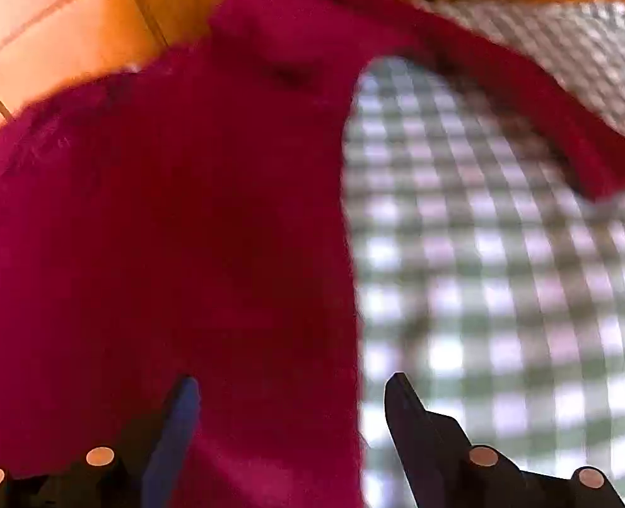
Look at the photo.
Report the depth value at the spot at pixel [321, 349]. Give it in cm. The z-distance from the camera to the spot at pixel [321, 349] is 17.8 centimetres.
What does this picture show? It shows a gripper's view of a crimson garment lying on a checked cloth.
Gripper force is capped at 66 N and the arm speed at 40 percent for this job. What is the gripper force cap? The gripper force is capped at 66 N.
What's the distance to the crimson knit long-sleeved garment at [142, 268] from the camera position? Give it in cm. The crimson knit long-sleeved garment at [142, 268] has a depth from the camera of 21.9 centimetres.
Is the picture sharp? No, it looks soft and blurry, especially on the cloth patterns.
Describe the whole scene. A deep red long-sleeved garment lies spread over a green and white checked cloth, with one sleeve stretched out to the right. An orange-brown surface with dark lines shows at the top left. Two dark gripper fingers with round copper-coloured spots reach in from the bottom edge.
